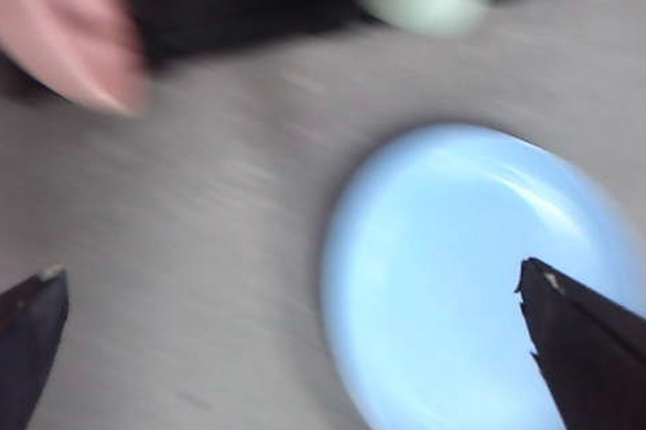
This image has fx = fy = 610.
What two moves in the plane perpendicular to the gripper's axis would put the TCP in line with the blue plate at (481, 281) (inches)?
4.4 to the right / 5.7 down
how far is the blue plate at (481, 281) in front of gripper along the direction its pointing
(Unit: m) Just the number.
0.215
